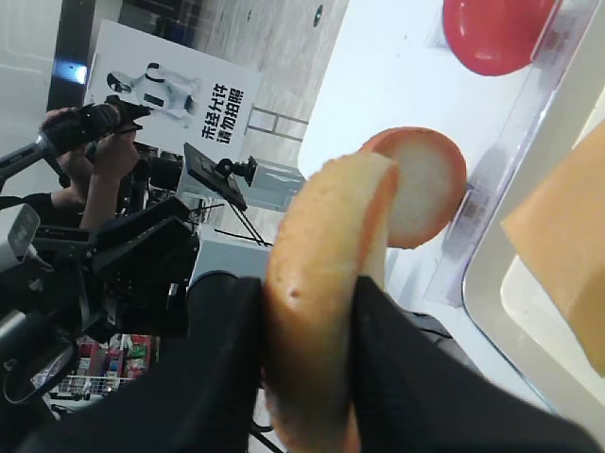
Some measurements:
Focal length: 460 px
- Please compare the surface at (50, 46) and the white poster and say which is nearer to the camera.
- The white poster.
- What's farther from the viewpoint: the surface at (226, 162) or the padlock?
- This image doesn't seem to have a padlock in it.
